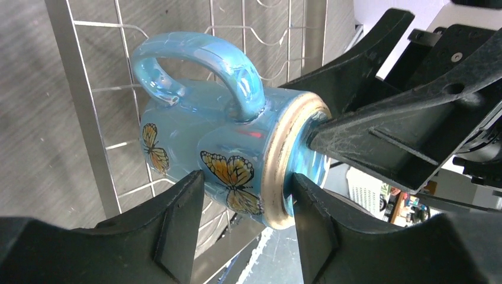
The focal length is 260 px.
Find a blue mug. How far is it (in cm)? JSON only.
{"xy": [229, 128], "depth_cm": 13.3}
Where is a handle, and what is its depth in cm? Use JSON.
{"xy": [198, 47], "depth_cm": 11.2}
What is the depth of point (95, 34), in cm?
19.2
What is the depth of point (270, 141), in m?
0.121
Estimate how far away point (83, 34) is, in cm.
18.6
